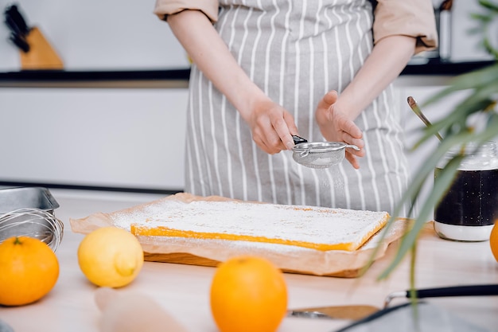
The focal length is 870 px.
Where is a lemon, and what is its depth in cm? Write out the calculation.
Pixel: (110, 257)
Edge pixels: (78, 251), (142, 262)
Size in pixels = √((142 − 78)² + (262 − 251)²) = 65 px
Physical size ≈ 8.0 cm
Depth = focal length × physical size / size in pixels = 870 × 8.0 / 65 = 107.1 cm
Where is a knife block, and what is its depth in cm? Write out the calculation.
Pixel: (39, 53)
Edge pixels: (27, 35), (50, 68)
Size in pixels = √((50 − 27)² + (68 − 35)²) = 40 px
Physical size ≈ 15.4 cm
Depth = focal length × physical size / size in pixels = 870 × 15.4 / 40 = 334.9 cm
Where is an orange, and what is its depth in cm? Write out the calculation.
Pixel: (494, 240)
Edge pixels: (495, 259), (496, 220)
Size in pixels = √((496 − 495)² + (259 − 220)²) = 39 px
Physical size ≈ 4.9 cm
Depth = focal length × physical size / size in pixels = 870 × 4.9 / 39 = 109.3 cm
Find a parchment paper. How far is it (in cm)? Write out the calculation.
Pixel: (244, 248)
Edge pixels: (72, 228), (383, 255)
Size in pixels = √((383 − 72)² + (255 − 228)²) = 312 px
Physical size ≈ 42.0 cm
Depth = focal length × physical size / size in pixels = 870 × 42.0 / 312 = 117.1 cm
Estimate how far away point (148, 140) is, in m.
2.930
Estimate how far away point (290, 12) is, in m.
1.649
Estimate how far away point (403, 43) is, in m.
1.633
